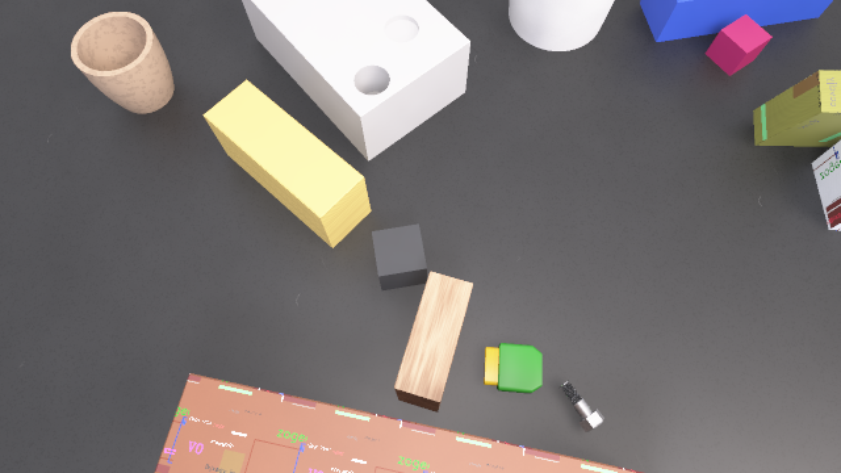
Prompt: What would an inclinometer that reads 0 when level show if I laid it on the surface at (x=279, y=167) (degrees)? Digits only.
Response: 0

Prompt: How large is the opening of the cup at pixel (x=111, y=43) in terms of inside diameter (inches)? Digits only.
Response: 2

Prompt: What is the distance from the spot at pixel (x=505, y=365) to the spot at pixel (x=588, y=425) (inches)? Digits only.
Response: 2

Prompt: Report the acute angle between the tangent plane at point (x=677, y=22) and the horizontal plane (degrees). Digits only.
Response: 90

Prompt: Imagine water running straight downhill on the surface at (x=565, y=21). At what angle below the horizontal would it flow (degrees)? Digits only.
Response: 86

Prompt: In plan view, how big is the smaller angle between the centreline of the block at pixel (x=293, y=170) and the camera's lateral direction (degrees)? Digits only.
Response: 42

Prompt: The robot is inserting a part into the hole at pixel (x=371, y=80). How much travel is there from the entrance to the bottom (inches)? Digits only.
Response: 1

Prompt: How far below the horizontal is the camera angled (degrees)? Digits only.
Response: 68

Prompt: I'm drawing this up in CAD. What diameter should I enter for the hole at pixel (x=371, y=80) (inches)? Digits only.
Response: 1

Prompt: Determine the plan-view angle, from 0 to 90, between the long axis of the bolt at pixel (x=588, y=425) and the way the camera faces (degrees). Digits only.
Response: 33

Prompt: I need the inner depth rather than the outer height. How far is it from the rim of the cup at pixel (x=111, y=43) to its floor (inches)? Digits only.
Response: 2

